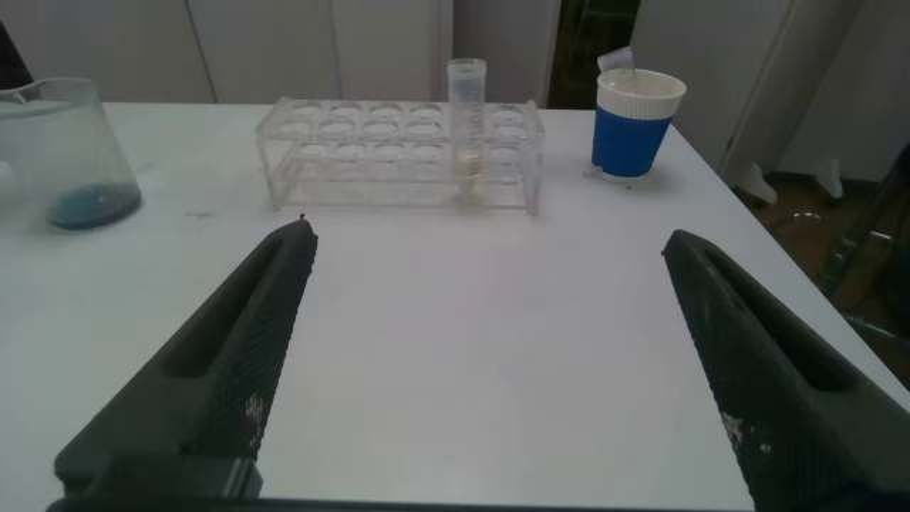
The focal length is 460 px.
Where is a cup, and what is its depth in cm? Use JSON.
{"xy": [640, 93], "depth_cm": 43.5}
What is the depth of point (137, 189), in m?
0.41
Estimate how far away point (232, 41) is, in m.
1.29
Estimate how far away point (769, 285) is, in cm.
34.4
